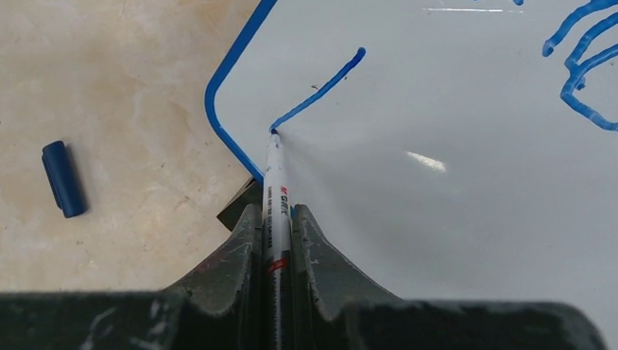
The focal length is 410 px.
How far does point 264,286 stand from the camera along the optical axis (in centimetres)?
7.7

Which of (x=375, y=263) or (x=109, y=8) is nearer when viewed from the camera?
(x=375, y=263)

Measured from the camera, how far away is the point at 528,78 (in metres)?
0.14

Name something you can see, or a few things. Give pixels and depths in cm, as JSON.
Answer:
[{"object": "marker", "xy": [275, 188], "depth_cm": 15.2}]

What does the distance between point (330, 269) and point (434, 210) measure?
105 millimetres

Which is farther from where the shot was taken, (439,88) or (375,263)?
(375,263)

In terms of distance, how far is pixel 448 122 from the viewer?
0.16 metres

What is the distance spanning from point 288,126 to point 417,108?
0.06 meters

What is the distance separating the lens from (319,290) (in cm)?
7.4

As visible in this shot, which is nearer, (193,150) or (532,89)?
(532,89)

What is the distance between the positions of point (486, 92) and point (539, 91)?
16mm

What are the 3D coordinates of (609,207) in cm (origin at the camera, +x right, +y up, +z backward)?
(10.2, -1.1, -14.3)

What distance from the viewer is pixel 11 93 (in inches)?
8.93

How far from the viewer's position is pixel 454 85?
148 millimetres

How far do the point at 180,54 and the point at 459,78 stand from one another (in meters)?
0.17

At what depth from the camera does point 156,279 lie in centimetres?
22.7

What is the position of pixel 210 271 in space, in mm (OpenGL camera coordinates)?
(-20, -20, -84)

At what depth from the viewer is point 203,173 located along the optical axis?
23.5cm
